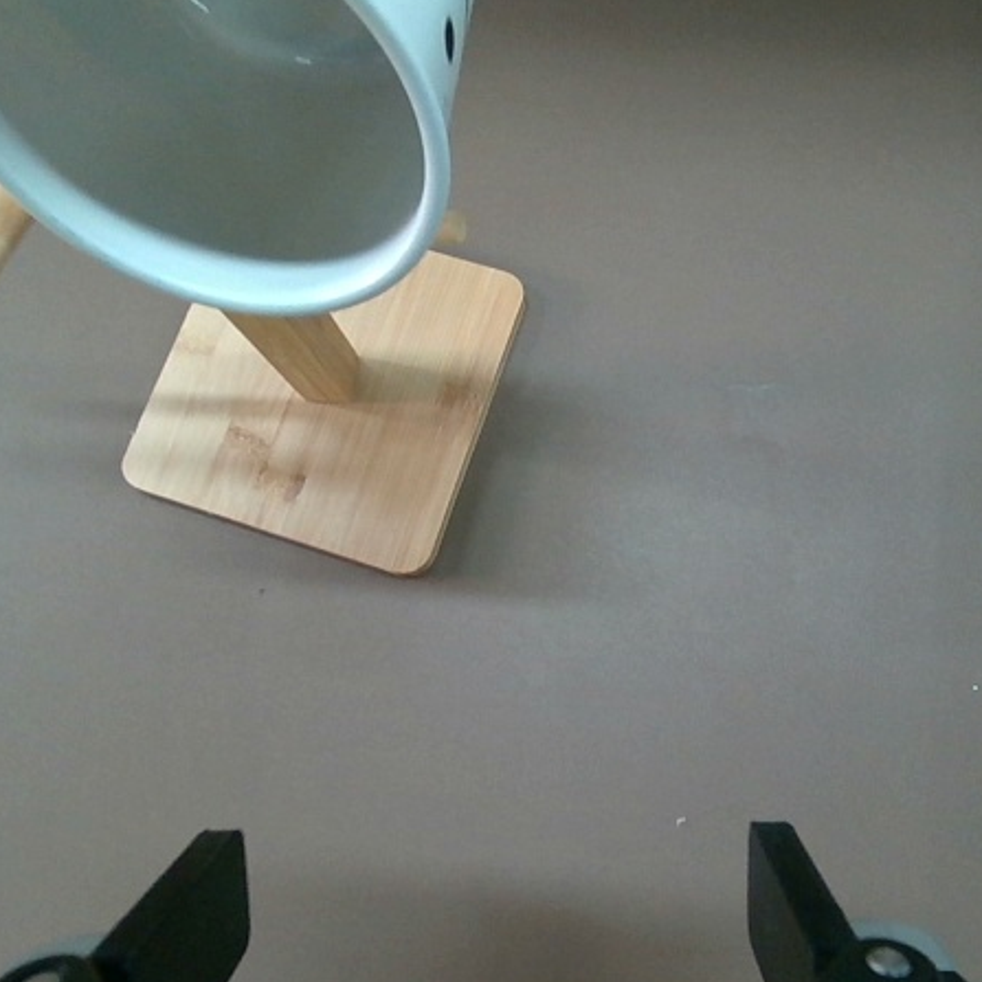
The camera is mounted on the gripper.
<question>Give the up/down error between the gripper's forward axis and the white cup at (238,146), measured in the wrist camera view. (Unit: centimetres) Round it. Spell it out.</question>
<answer>Fifteen centimetres up.</answer>
<question>How far laterally do the gripper fingers have to travel to be aligned with the white cup at (238,146) in centimetres? Round it. Spell it out.</question>
<answer>Seven centimetres left.</answer>
<question>Along the gripper's pointing direction, how far is the fingertip plane from the white cup at (238,146) in centimetres? Round it. Spell it out.</question>
<answer>Five centimetres.</answer>
